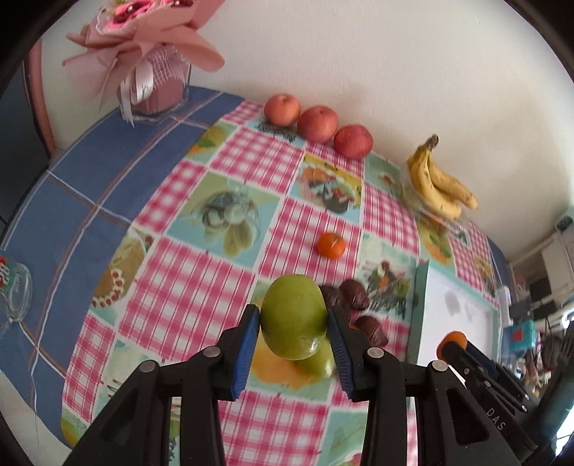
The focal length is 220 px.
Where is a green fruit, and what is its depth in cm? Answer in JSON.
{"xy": [293, 311], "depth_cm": 10.4}
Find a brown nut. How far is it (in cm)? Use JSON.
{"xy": [351, 288], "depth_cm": 23.5}
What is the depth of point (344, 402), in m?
0.200
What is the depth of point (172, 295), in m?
0.200
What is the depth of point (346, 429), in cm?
18.4
